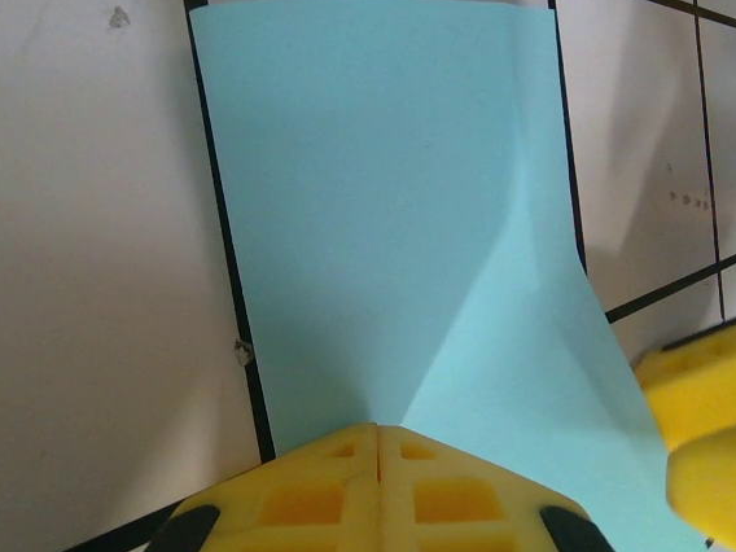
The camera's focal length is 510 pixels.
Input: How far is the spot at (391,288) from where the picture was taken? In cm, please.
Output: It's 9.8 cm away.
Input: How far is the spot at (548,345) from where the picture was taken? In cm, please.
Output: It's 12.7 cm away.
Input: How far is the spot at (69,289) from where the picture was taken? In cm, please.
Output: It's 6.7 cm away.
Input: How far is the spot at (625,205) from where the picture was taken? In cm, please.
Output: It's 15.8 cm away.
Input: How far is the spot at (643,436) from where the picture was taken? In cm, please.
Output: It's 14.8 cm away.
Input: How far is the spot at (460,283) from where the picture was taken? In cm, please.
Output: It's 10.9 cm away.
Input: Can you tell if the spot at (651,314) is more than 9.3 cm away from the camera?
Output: yes
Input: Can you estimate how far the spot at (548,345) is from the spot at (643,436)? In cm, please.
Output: Best guess: 5.0 cm.
